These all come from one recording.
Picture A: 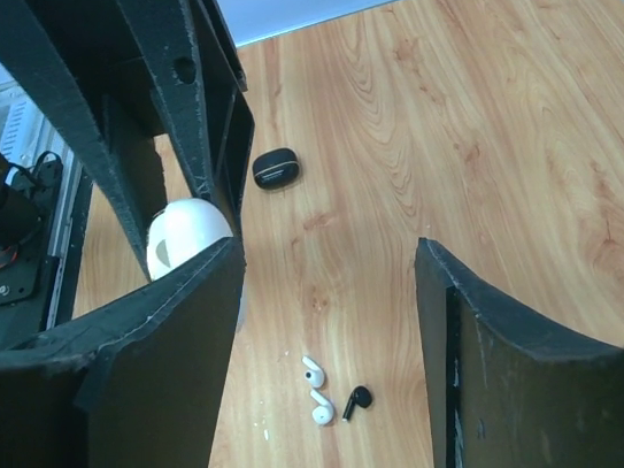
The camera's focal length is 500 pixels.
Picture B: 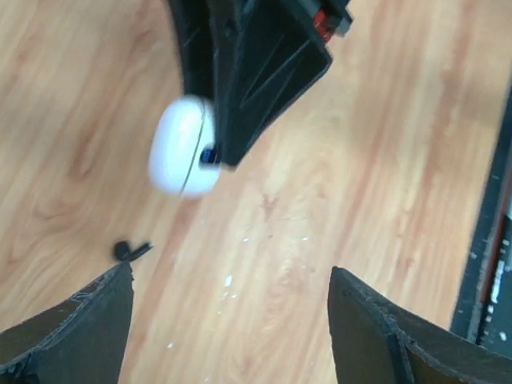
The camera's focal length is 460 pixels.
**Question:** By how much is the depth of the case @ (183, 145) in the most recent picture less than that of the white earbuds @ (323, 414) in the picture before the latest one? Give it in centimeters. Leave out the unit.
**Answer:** 18

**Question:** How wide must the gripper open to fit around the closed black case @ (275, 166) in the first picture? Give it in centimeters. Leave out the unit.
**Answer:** 5

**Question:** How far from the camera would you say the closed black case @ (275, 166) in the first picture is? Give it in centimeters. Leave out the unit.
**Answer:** 56

